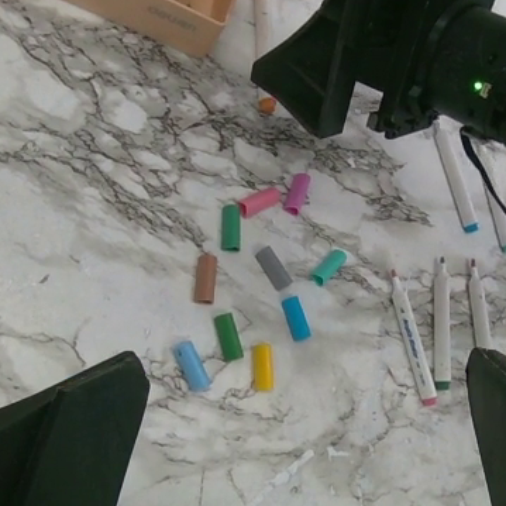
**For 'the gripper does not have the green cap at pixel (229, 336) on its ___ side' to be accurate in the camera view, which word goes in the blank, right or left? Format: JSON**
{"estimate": "right"}

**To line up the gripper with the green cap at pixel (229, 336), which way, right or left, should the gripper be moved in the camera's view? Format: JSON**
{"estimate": "left"}

